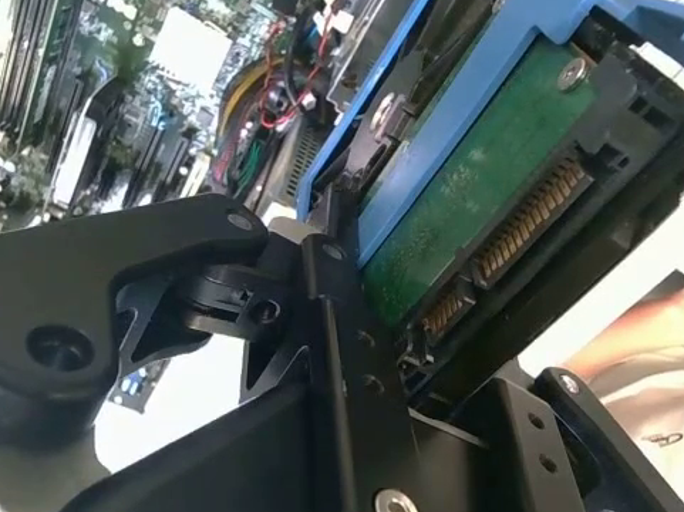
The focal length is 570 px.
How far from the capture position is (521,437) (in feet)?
0.296

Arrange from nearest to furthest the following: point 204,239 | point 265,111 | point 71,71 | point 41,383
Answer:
point 41,383 < point 204,239 < point 265,111 < point 71,71

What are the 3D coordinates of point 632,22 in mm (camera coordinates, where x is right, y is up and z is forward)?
(45, 37, 86)

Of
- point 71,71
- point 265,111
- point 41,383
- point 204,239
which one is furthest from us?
point 71,71

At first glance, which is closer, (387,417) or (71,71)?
(387,417)

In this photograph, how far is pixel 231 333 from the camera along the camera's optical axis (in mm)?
108

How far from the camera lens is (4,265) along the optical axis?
0.239 ft

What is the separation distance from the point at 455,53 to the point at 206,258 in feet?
0.260

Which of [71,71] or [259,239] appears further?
[71,71]

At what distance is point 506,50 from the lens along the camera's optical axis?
106mm

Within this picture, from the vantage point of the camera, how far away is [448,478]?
8.5 cm

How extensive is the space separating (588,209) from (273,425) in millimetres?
57

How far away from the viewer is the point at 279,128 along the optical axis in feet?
1.292

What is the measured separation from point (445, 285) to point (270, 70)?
276 mm

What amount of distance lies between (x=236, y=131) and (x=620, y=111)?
304 mm

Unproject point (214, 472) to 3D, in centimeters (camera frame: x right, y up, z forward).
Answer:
(-1.5, -2.5, 6.6)

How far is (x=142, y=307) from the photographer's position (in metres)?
0.097

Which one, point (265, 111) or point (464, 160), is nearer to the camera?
point (464, 160)

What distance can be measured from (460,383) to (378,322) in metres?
0.024

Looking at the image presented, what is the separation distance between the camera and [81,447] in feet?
0.223

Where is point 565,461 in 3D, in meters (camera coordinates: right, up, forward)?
(0.036, -0.033, 0.090)

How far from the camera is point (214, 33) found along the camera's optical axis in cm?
38.6

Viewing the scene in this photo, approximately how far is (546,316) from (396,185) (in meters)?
0.050
